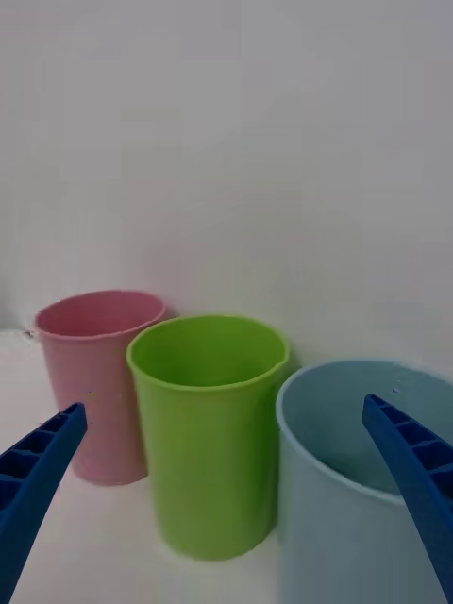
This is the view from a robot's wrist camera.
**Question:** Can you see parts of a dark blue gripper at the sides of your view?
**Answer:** Yes, on both sides

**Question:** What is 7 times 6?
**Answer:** It's 42

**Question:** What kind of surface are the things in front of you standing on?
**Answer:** A plain white surface

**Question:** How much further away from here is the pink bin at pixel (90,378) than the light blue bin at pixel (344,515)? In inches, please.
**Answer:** 7.9 in

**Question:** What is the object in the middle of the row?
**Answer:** It is a bright green, open-topped cup or bin.

